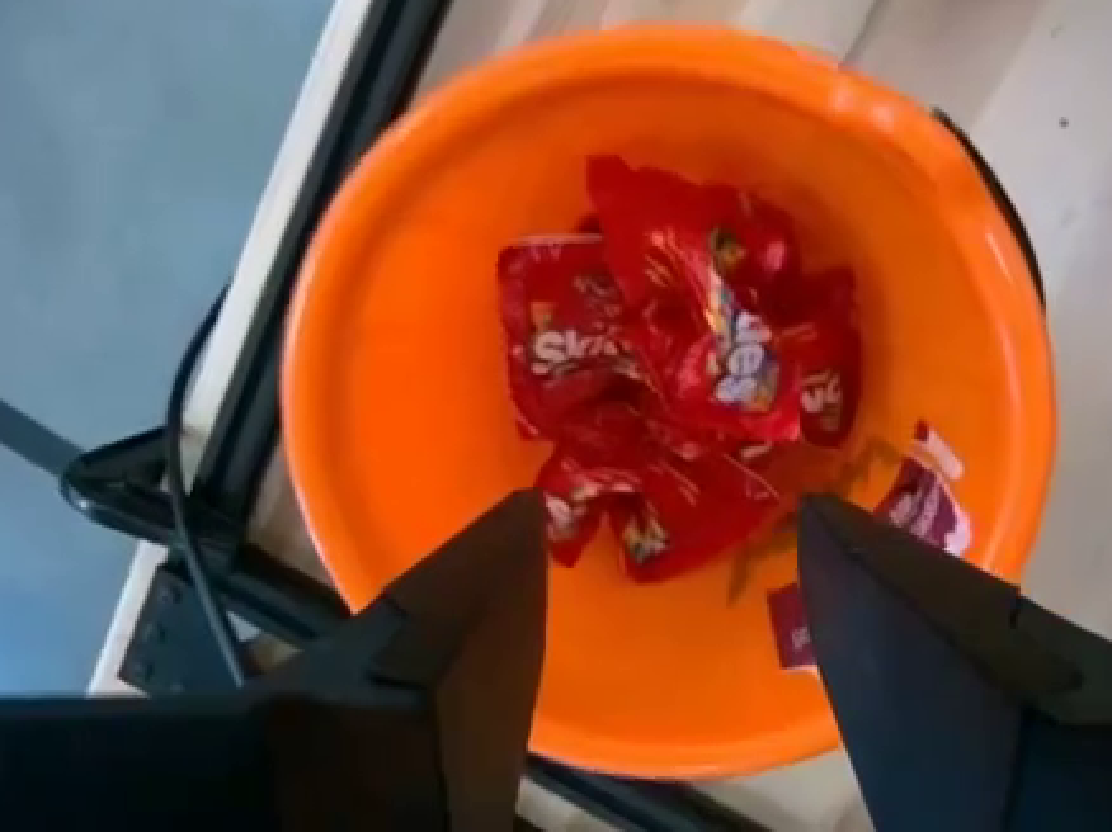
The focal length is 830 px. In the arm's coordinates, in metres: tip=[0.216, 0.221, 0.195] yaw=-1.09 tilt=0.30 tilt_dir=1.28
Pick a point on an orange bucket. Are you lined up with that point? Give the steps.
Orange bucket: at (671, 701)
Where the gripper would land: (733, 394)
Error right in the image ≈ -0.012 m
Error up in the image ≈ -0.073 m
Image right, in the arm's axes = (cos(yaw), sin(yaw)) = (cos(-1.09), sin(-1.09)) = (0.462, -0.887)
Image up, in the arm's axes = (-sin(yaw), cos(yaw)) = (0.887, 0.462)
Move = error right × image right + error up × image up = -0.012 × (0.462, -0.887) + (-0.073) × (0.887, 0.462) = (-0.070, -0.023) m
New position = tip + move = (0.216, 0.221) + (-0.070, -0.023) = (0.146, 0.198) m
Length of the move = √((-0.070)² + (-0.023)²) = 0.074 m
Lined up (within 0.02 m)? 0.074 ≥ 0.02, so no
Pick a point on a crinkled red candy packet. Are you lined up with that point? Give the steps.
Crinkled red candy packet: at (681, 341)
Where the gripper would land: (733, 394)
Error right in the image ≈ -0.014 m
Error up in the image ≈ 0.014 m
Image right, in the arm's axes = (cos(yaw), sin(yaw)) = (cos(-1.09), sin(-1.09)) = (0.462, -0.887)
Image up, in the arm's axes = (-sin(yaw), cos(yaw)) = (0.887, 0.462)
Move = error right × image right + error up × image up = -0.014 × (0.462, -0.887) + 0.014 × (0.887, 0.462) = (0.006, 0.019) m
New position = tip + move = (0.216, 0.221) + (0.006, 0.019) = (0.222, 0.240) m
Length of the move = √(0.006² + 0.019²) = 0.01992 m
Lined up (within 0.02 m)? 0.01992 < 0.02, so yes
